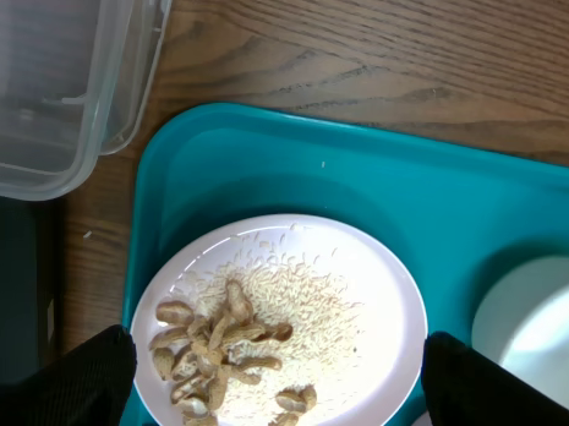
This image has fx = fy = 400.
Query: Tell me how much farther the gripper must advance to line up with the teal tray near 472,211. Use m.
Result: 0.157
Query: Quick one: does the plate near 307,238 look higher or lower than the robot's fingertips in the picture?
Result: higher
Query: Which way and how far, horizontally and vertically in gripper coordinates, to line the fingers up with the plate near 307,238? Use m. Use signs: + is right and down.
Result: (0.016, 0.048)
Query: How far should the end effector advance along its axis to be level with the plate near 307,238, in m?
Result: 0.132
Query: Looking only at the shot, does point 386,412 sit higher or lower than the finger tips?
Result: lower
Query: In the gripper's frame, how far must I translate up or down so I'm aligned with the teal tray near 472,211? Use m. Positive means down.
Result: 0.042
